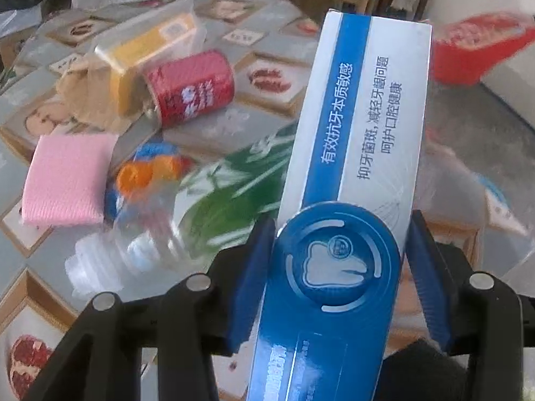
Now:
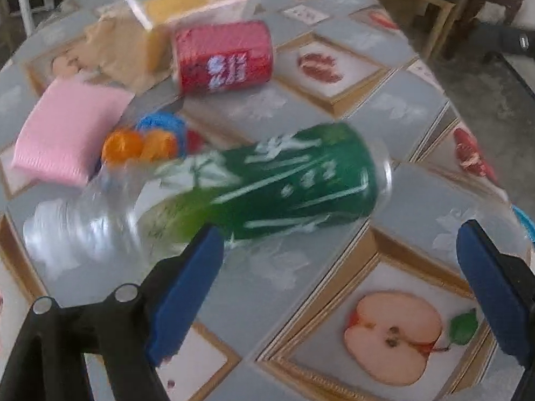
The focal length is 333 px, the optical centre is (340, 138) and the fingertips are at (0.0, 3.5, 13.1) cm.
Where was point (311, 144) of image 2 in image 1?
[292, 138]
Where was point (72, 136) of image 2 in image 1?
[79, 180]
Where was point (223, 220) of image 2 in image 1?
[244, 210]
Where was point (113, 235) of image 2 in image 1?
[157, 245]
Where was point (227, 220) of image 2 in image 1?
[247, 209]
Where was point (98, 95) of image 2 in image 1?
[88, 140]
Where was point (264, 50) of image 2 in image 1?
[226, 74]
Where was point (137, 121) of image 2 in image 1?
[132, 155]
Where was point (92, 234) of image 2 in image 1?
[133, 253]
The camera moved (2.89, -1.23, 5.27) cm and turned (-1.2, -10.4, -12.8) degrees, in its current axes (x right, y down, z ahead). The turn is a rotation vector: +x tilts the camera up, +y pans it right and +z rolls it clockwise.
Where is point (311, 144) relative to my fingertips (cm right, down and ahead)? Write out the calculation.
Same point in image 1: (292, 138)
Lens distortion: small
Without the rotation = (292, 138) rotated by (1.2, 10.4, 12.8) degrees = (354, 127)
Shift in x = 354 - 311 = 43 px
Pixels from centre = 354 - 340 = 14 px
Depth = (focal length * move right - pixels from centre * move ahead) / shift = (333 * 2.89 - 14 * 5.27) / 43 = (962.37 - 73.78) / 43 = 888.59 / 43 = 20.7 cm
Right of the camera = (x - centre x) * depth / focal length = (311 - 340) * 20.7 / 333 = -1.8 cm
Down from the camera = (y - centre y) * depth / focal length = (144 - 138) * 20.7 / 333 = 0.4 cm
From the fingertips = (right, down, depth) - fingertips = (-1.8, 0.4, 20.7) - (0.0, 3.5, 13.1) = (-1.8, -3.1, 7.6) cm
Between the fingers? no
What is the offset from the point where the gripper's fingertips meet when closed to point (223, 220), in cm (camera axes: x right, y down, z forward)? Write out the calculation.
Same point in image 1: (244, 210)
Lens distortion: small
Without the rotation = (244, 210) rotated by (1.2, 10.4, 12.8) degrees = (295, 185)
Shift in x = 295 - 223 = 72 px
Pixels from centre = 295 - 340 = -45 px
Depth = (focal length * move right - pixels from centre * move ahead) / shift = (333 * 2.89 - (-45) * 5.27) / 72 = (962.37 - (-237.15)) / 72 = 1199.52 / 72 = 16.7 cm
Right of the camera ≈ -6.3 cm
Down from the camera ≈ 4.4 cm
From the fingertips = (right, down, depth) - fingertips = (-6.3, 4.4, 16.7) - (0.0, 3.5, 13.1) = (-6.3, 0.9, 3.6) cm
Between the fingers? no
